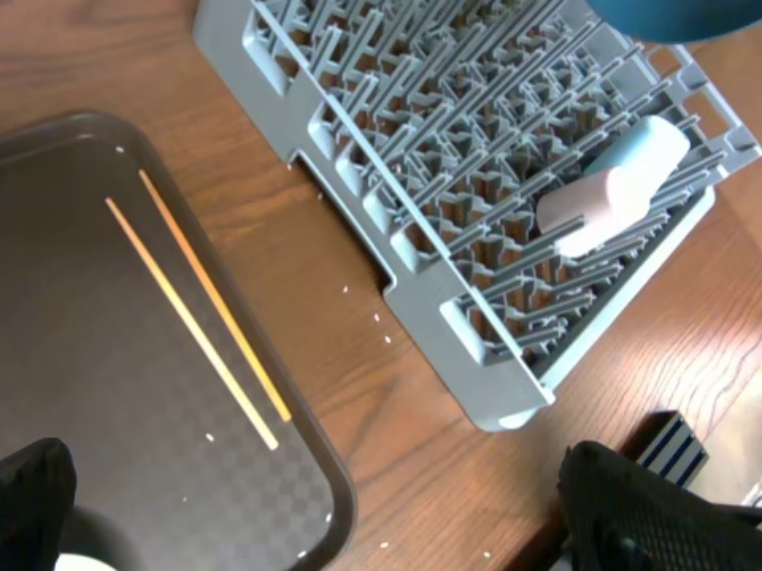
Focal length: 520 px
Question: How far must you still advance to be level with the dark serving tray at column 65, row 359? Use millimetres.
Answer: 241 millimetres

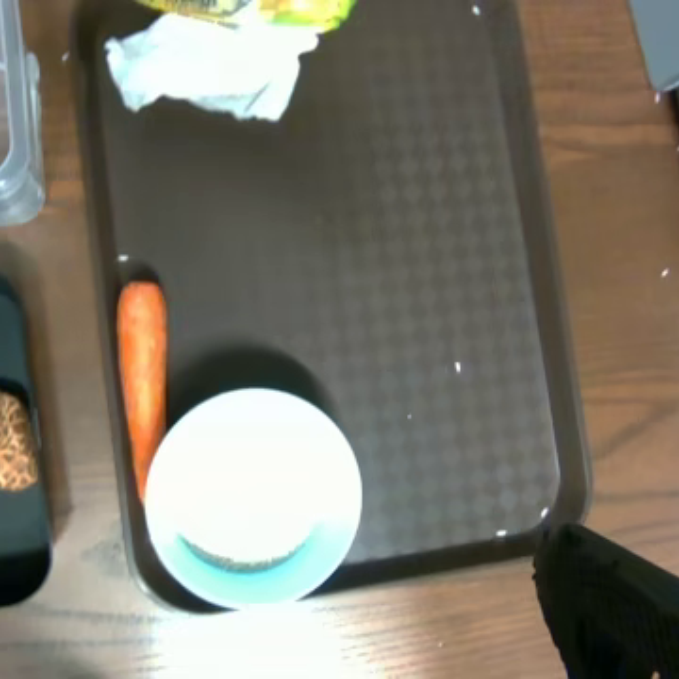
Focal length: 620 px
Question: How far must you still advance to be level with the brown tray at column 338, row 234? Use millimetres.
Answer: 322 millimetres

